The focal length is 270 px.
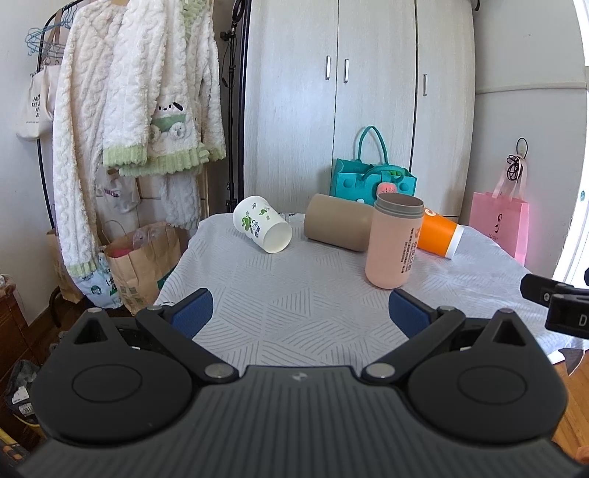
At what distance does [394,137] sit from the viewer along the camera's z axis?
104.6cm

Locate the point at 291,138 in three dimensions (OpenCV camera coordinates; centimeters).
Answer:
(-2.6, -33.9, 100.7)

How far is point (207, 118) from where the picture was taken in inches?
34.84

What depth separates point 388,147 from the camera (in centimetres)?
106.1

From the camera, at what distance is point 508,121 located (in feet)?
2.745

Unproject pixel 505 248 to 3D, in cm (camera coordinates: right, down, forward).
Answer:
(76.9, 7.6, 80.5)

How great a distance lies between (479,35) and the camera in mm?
873

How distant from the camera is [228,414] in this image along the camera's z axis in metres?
0.045

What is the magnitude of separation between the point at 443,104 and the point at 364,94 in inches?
15.18

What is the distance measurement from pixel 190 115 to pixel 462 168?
46.74 inches

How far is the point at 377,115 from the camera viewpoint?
1.006 meters

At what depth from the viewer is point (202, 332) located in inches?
9.65

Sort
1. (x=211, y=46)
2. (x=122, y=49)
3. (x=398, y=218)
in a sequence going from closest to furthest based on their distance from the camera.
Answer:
(x=398, y=218) < (x=122, y=49) < (x=211, y=46)

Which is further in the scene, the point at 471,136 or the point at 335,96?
the point at 471,136

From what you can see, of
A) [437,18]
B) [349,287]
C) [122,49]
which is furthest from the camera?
[437,18]

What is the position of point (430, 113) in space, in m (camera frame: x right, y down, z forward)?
(0.576, -0.499, 1.022)

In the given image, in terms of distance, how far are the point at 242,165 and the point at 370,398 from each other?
101.9 centimetres

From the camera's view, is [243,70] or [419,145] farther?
[419,145]

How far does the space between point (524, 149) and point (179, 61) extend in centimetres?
122.5

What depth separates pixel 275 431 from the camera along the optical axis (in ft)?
0.137

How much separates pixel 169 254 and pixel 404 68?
1.240 meters

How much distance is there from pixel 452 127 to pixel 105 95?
1.377 metres

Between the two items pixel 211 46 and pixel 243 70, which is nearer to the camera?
pixel 211 46
